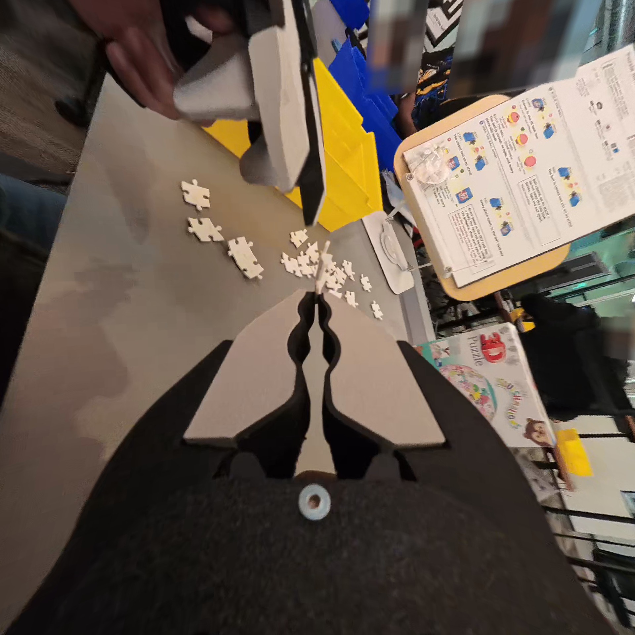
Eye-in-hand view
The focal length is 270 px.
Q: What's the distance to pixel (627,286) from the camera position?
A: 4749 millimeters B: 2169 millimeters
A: A
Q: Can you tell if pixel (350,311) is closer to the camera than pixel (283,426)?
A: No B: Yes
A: A
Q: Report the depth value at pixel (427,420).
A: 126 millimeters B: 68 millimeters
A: B
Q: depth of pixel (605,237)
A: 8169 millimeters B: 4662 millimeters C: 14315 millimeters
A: B
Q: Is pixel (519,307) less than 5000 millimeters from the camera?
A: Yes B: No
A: A
